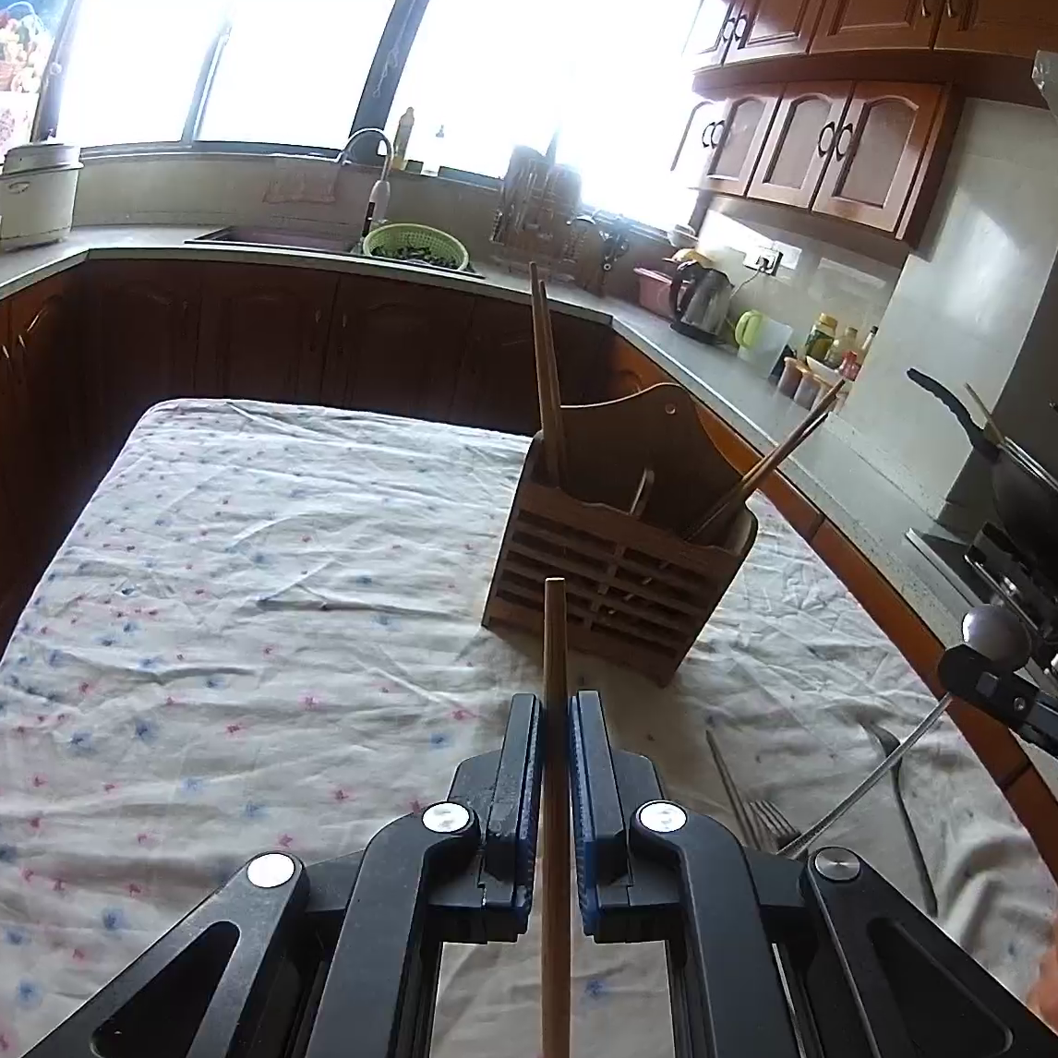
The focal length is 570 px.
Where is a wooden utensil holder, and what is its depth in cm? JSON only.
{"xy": [645, 588], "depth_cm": 35.8}
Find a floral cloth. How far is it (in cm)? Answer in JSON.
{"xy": [250, 655], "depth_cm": 30.3}
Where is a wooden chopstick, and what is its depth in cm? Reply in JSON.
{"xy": [563, 918], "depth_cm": 10.2}
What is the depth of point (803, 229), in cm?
134.0
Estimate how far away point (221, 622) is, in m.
0.314
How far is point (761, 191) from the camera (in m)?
1.221
